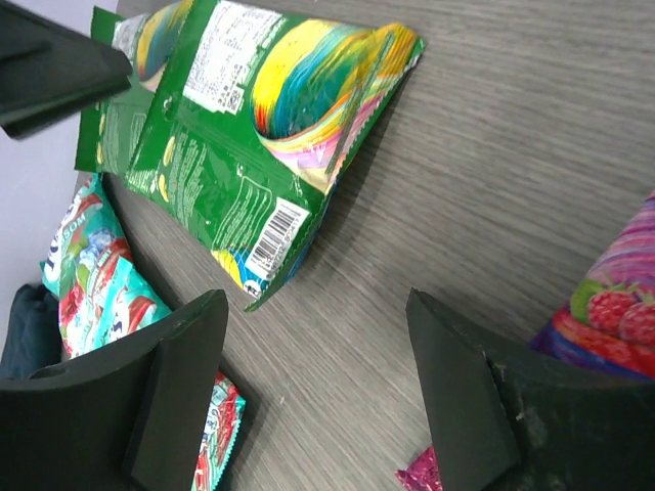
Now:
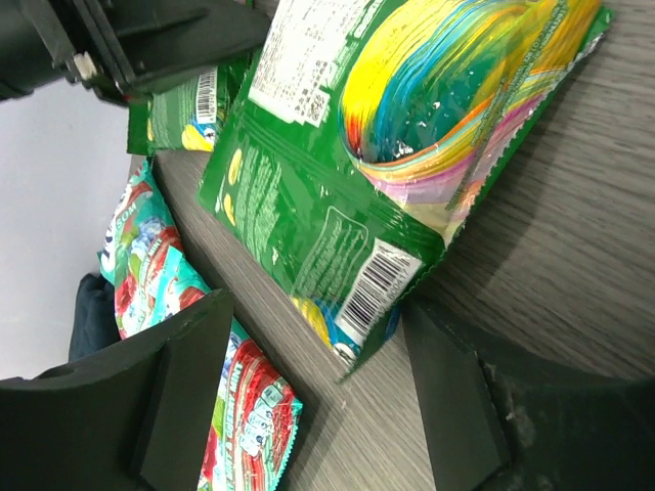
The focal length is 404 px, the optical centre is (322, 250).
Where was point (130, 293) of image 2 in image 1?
[76, 302]
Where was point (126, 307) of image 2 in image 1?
[71, 317]
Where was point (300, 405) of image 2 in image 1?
[243, 402]
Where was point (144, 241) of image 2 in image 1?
[93, 252]
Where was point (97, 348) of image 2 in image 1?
[36, 359]
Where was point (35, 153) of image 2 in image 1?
out of view
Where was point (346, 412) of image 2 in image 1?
[284, 406]
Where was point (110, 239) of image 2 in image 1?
[55, 249]
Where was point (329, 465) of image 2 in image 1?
[268, 456]
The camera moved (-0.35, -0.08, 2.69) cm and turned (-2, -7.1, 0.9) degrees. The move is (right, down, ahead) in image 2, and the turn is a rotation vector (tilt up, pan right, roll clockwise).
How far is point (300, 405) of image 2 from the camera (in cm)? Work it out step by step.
Same point in image 1: (243, 402)
Lens distortion: small
Corrected for the turn = (243, 402) rotated by (2, 7.1, -0.9) degrees = (297, 385)
Parallax in y = 385 − 405 = -20 px
Pixels from centre = 385 − 250 = 135 px
Depth = (focal length × move down − pixels from centre × move ahead) ÷ parallax = (404 × (-0.08) − 135 × 2.69) ÷ (-20) = (-32.32 − 363.15) ÷ (-20) = -395.47 ÷ (-20) = 19.8 cm
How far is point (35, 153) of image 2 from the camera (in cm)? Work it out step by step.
Same point in image 1: out of view, so can't triangulate
Depth ≈ 43.6 cm
